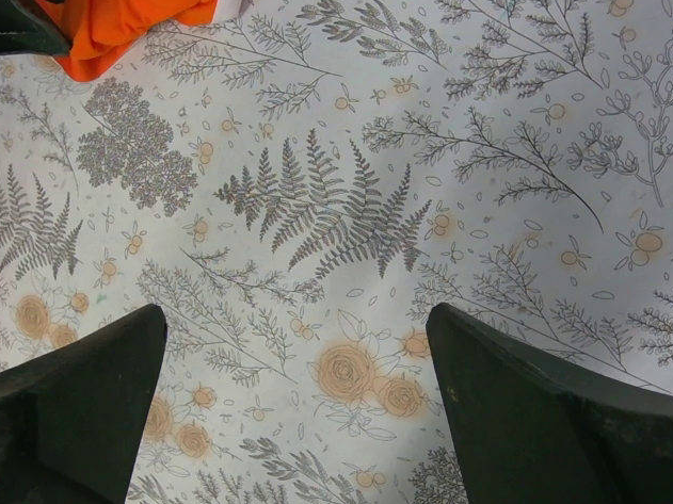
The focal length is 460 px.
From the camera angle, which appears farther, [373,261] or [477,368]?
[373,261]

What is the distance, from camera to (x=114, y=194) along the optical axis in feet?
1.210

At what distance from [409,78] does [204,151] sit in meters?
0.159

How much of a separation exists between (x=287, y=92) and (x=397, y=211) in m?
0.117

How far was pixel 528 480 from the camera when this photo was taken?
0.087 m

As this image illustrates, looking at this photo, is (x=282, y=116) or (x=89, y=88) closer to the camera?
(x=282, y=116)

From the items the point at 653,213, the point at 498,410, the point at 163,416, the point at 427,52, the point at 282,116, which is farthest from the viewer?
the point at 163,416

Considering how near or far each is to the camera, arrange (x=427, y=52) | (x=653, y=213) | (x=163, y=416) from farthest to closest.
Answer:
1. (x=163, y=416)
2. (x=427, y=52)
3. (x=653, y=213)

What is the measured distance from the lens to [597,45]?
28.6 centimetres

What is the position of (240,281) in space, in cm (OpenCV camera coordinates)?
(-7.3, 2.3, 34.5)

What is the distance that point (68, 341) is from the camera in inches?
15.20

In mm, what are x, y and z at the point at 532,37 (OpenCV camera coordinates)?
(120, -132, 293)

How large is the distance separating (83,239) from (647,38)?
1.386 feet

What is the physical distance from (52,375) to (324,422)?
0.899ft

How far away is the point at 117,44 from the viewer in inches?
13.68

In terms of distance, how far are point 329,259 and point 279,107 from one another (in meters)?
0.116

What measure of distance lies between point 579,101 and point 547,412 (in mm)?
263

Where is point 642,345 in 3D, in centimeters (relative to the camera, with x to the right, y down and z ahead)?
(18.0, 5.6, 28.6)

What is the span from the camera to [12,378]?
82 millimetres

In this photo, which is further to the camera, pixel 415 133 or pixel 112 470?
pixel 415 133

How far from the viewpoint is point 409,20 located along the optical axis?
0.310 metres

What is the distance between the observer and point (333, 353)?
33.0cm

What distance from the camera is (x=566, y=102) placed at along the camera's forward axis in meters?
0.290
